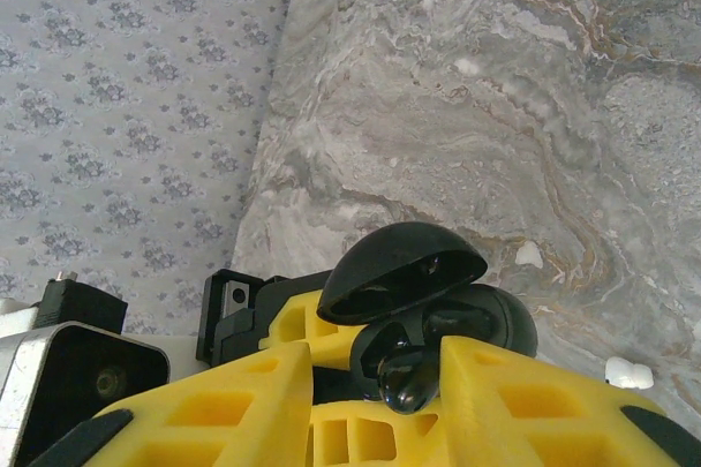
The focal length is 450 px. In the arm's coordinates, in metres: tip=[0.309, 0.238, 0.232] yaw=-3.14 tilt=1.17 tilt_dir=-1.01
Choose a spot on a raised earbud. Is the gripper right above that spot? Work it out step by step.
Raised earbud: at (409, 381)
Going straight down, the gripper lands at: (416, 363)
Offset right in the image ≈ -0.001 m
Offset up in the image ≈ -0.003 m
Image right, in the arm's axes = (cos(yaw), sin(yaw)) = (cos(-3.14), sin(-3.14)) = (-1.000, -0.002)
Image up, in the arm's axes = (-sin(yaw), cos(yaw)) = (0.002, -1.000)
Move = offset right · image right + offset up · image up = -0.001 · (-1.000, -0.002) + (-0.003) · (0.002, -1.000) = (0.001, 0.003) m
New position = tip + move = (0.309, 0.238) + (0.001, 0.003) = (0.310, 0.241) m
Distance to move = √(0.001² + 0.003²) = 0.003 m
Lined up (within 0.02 m)? 0.003 < 0.02, so yes
